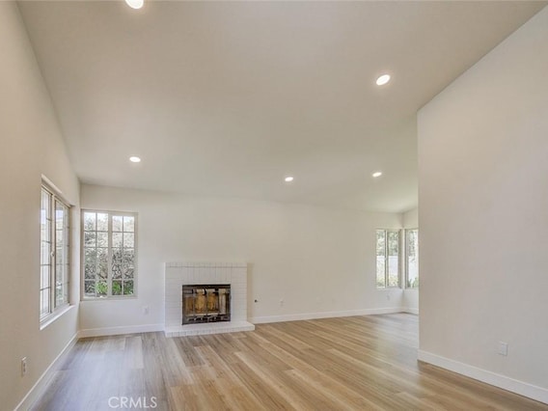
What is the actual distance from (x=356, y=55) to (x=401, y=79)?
2.56ft

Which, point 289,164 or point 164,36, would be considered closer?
point 164,36

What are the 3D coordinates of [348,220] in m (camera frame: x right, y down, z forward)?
(1.68, 0.34, 8.05)

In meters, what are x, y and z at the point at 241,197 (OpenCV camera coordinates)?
(-0.63, -0.16, 6.90)

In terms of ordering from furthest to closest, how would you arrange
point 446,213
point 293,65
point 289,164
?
point 289,164, point 446,213, point 293,65

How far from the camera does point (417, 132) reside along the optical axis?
4.85m

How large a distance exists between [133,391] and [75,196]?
124 inches

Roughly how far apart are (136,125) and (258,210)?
3.39m

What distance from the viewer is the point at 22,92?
272 centimetres

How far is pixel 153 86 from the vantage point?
3.43 metres

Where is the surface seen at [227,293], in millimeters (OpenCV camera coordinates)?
(-849, 1600, 6452)

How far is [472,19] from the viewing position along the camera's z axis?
10.7 feet

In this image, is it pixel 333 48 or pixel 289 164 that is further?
pixel 289 164

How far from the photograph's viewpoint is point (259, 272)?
6935mm

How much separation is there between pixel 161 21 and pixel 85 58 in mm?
803

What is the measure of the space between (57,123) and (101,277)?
286 cm

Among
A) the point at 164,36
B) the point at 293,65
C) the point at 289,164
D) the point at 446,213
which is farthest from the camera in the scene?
the point at 289,164

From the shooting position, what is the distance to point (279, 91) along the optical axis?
373 cm

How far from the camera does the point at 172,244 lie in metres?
6.24

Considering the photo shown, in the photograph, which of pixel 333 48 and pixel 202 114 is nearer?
pixel 333 48

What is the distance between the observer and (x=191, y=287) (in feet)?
20.2

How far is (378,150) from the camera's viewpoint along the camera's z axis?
5.35m

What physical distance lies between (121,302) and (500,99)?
5.88 metres
